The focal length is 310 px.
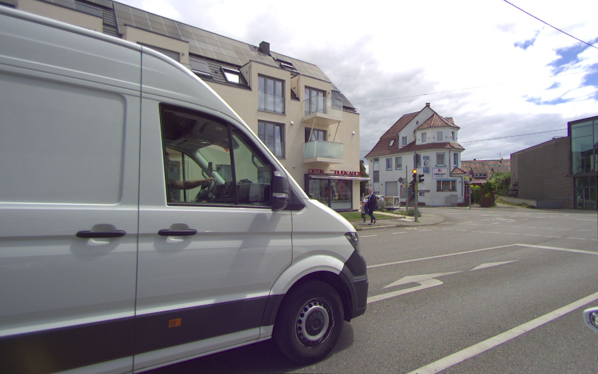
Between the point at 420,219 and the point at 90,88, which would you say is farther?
the point at 420,219

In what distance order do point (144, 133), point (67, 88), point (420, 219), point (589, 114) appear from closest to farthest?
point (67, 88) → point (144, 133) → point (420, 219) → point (589, 114)

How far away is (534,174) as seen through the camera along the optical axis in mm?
41070

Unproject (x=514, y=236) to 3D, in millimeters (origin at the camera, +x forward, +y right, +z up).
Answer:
(11217, 7785, -1663)

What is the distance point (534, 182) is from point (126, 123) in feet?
165

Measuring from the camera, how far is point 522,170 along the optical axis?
4409cm

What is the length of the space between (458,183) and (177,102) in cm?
4342

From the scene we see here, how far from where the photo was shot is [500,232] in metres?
12.6

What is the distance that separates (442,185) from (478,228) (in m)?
28.3

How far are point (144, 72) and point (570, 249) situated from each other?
10964mm

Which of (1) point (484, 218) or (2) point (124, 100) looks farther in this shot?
(1) point (484, 218)

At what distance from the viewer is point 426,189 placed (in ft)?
135

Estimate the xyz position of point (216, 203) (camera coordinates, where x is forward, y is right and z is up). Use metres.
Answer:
(2.36, -0.66, -0.10)

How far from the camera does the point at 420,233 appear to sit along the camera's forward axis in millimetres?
12207

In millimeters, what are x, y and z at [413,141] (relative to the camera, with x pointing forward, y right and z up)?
(43555, 15866, 6560)

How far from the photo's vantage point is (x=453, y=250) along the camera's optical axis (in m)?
8.41

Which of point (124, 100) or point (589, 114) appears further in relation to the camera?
point (589, 114)

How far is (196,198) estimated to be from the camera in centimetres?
234

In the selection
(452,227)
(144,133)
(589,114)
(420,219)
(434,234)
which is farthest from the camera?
(589,114)

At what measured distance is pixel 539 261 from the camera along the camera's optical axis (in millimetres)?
6962

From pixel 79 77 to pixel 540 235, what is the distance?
14388 millimetres

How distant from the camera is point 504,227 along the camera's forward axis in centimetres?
1429

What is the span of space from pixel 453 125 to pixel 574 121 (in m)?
12.4
